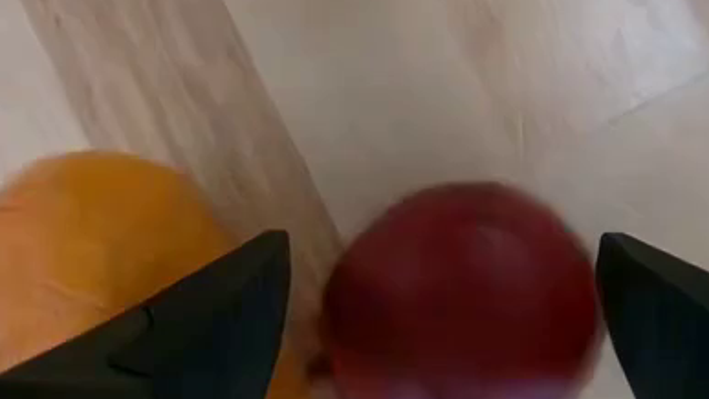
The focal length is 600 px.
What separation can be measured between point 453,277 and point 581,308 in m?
0.023

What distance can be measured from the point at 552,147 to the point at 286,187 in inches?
2.31

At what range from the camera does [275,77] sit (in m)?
0.135

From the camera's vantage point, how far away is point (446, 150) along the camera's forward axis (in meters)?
0.128

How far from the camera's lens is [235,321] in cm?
8.2

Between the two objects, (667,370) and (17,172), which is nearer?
(667,370)

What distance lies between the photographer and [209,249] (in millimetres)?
112

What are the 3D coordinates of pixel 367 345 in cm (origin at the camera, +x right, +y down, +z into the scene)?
(0.2, 2.5, 10.7)

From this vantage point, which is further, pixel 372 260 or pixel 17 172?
pixel 17 172

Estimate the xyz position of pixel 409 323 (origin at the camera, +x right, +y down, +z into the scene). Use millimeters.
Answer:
(9, 21, 102)

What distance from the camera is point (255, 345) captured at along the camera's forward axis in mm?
92

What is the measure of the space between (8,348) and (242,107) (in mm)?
66

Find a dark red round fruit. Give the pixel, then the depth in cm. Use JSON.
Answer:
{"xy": [464, 315], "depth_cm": 10.0}

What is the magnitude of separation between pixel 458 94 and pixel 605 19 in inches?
1.32

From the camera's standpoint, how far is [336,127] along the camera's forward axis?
0.435 ft

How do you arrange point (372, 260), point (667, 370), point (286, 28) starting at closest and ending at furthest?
point (667, 370), point (372, 260), point (286, 28)

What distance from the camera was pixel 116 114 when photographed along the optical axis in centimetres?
14.5

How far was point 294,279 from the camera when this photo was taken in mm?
137
